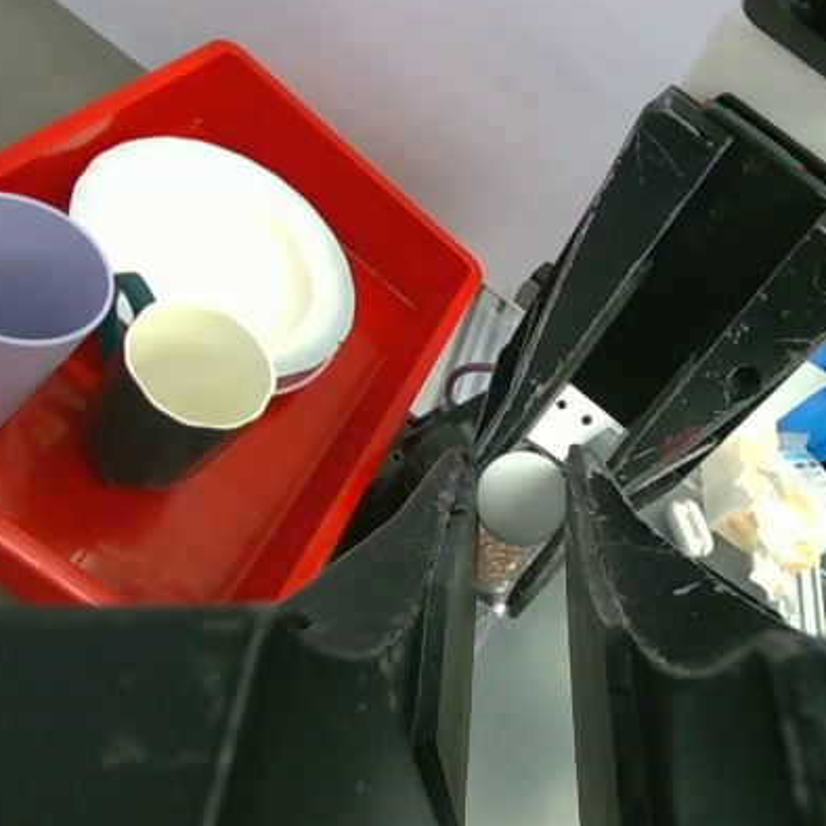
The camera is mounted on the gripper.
Input: If the arm reached for the image centre instead of the white plate located at [191, 214], which way would it be off from the white plate located at [191, 214], left or right?
Output: right
Input: When pixel columns are numbered from the right, which object has the smaller column index, the dark cup located at [185, 380] or the lilac cup located at [9, 281]?
Output: the dark cup
Input: Is it wrong to say the lilac cup located at [9, 281] isn't to the right of the dark cup located at [185, 380]?
Output: no
